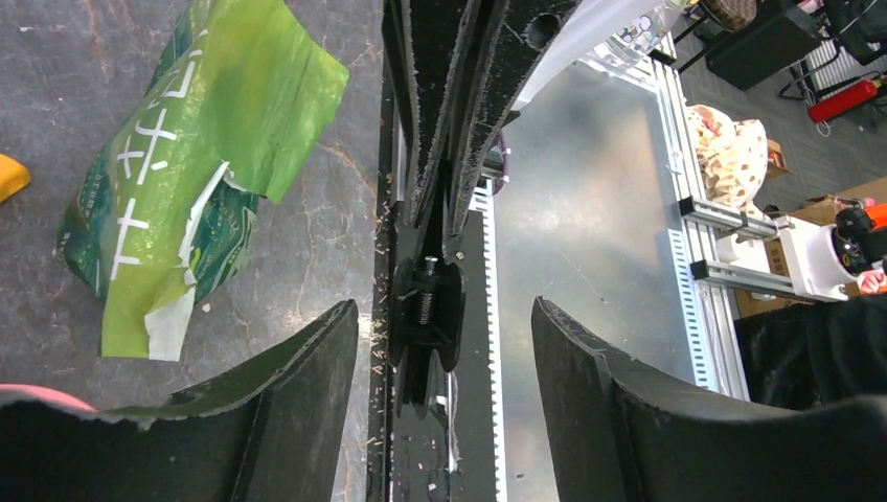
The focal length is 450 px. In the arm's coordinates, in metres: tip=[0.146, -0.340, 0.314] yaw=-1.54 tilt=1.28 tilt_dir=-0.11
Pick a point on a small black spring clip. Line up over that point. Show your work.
Small black spring clip: at (427, 315)
Going straight down, the gripper lands at: (445, 308)
Offset right in the image ≈ -0.004 m
Offset up in the image ≈ -0.002 m
Image right, in the arm's axes = (cos(yaw), sin(yaw)) = (cos(-1.54), sin(-1.54)) = (0.031, -1.000)
Image up, in the arm's axes = (-sin(yaw), cos(yaw)) = (1.000, 0.031)
Move = offset right * image right + offset up * image up = -0.004 * (0.031, -1.000) + (-0.002) * (1.000, 0.031) = (-0.002, 0.004) m
Goal = tip + move = (0.146, -0.340) + (-0.002, 0.004) = (0.144, -0.336) m
Distance to move = sqrt((-0.002)^2 + 0.004^2) = 0.004 m
Lined up before the move (within 0.02 m)? 0.004 < 0.02, so yes
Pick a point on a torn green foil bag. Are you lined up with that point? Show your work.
Torn green foil bag: at (200, 157)
Going straight down, the gripper lands at: (445, 308)
Offset right in the image ≈ -0.093 m
Offset up in the image ≈ 0.100 m
Image right, in the arm's axes = (cos(yaw), sin(yaw)) = (cos(-1.54), sin(-1.54)) = (0.031, -1.000)
Image up, in the arm's axes = (-sin(yaw), cos(yaw)) = (1.000, 0.031)
Move = offset right * image right + offset up * image up = -0.093 * (0.031, -1.000) + 0.100 * (1.000, 0.031) = (0.097, 0.096) m
Goal = tip + move = (0.146, -0.340) + (0.097, 0.096) = (0.243, -0.244) m
Distance to move = sqrt(0.097^2 + 0.096^2) = 0.136 m
Lined up (within 0.02 m)? 0.136 >= 0.02, so no
